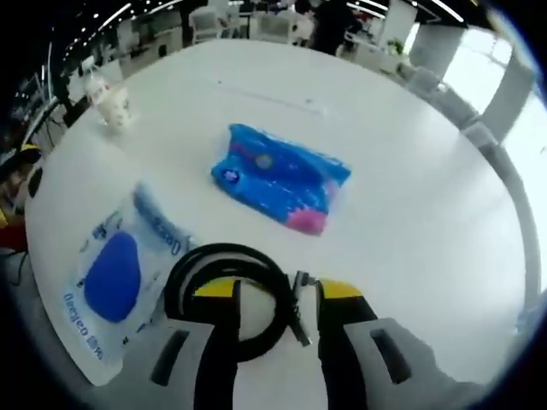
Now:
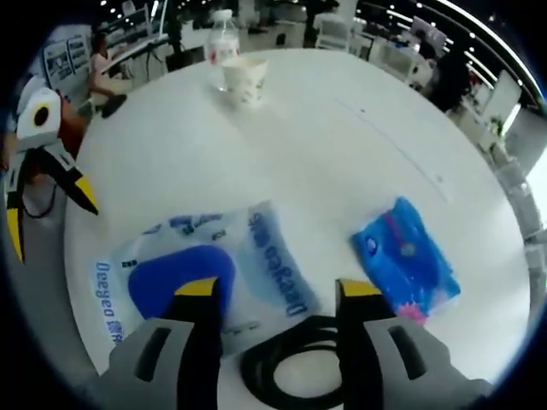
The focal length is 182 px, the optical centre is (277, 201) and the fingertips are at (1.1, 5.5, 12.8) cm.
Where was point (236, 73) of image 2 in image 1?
[105, 105]
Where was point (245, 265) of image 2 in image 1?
[140, 234]
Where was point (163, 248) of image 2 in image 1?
[94, 256]
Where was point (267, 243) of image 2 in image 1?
[145, 209]
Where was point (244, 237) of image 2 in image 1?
[133, 215]
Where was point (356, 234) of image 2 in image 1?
[214, 173]
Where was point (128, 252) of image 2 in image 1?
[77, 274]
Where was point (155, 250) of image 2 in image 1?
[90, 261]
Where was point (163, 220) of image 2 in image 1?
[88, 236]
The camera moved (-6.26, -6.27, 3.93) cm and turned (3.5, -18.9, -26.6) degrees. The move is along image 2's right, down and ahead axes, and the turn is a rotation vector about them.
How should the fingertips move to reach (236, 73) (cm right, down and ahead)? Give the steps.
In image 1: (105, 105)
Lens distortion: too large to triangulate
Depth by eye ≈ 20.9 cm
Right of the camera ≈ -5.9 cm
Down from the camera ≈ -18.4 cm
From the fingertips = (right, down, depth) - fingertips = (-5.9, -18.4, 20.9) - (1.1, 5.5, 12.8) = (-7.0, -23.9, 8.1) cm
Between the fingers? no
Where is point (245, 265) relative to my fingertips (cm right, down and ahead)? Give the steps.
In image 1: (140, 234)
Lens distortion: too large to triangulate
Depth by eye ≈ 13.8 cm
Right of the camera ≈ -2.5 cm
Down from the camera ≈ 5.1 cm
From the fingertips = (right, down, depth) - fingertips = (-2.5, 5.1, 13.8) - (1.1, 5.5, 12.8) = (-3.6, -0.4, 1.0) cm
Between the fingers? maybe
